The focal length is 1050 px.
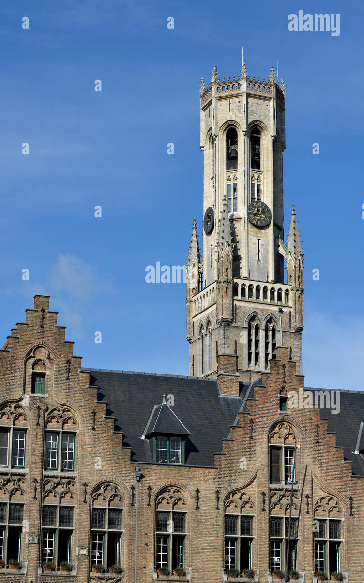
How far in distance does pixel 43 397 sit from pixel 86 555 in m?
7.09

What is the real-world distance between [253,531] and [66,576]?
898 cm

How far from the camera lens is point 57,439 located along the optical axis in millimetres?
46408

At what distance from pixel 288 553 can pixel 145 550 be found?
6637mm

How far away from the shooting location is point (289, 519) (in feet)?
158

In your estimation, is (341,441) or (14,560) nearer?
(14,560)

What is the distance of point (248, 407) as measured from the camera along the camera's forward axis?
49.5 metres

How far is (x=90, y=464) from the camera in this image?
46199mm

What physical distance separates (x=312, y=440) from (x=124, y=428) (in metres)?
9.01

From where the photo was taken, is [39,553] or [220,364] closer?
[39,553]

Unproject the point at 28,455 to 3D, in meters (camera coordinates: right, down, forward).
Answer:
(-6.65, 7.13, 45.58)

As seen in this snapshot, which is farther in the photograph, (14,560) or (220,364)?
(220,364)

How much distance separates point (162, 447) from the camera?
157 feet

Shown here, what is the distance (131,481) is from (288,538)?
25.2ft

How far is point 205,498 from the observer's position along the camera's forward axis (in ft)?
156

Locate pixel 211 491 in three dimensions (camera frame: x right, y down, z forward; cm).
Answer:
(135, 904, 4753)

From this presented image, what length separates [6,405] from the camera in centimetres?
4586

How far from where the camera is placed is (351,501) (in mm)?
49529

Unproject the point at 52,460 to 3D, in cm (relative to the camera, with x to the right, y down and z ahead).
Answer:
(-570, 742, 4606)

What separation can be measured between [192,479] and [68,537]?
613cm

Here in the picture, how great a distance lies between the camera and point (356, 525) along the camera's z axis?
162 ft
